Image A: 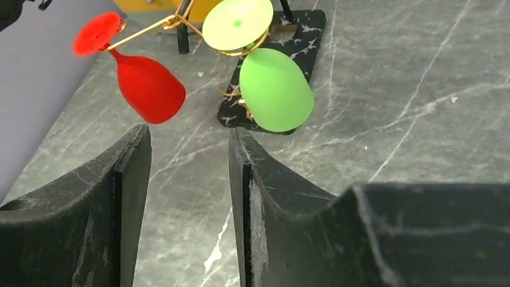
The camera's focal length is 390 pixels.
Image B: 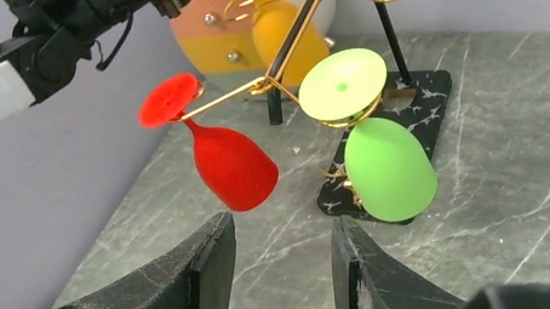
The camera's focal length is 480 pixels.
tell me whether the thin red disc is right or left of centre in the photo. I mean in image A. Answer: left
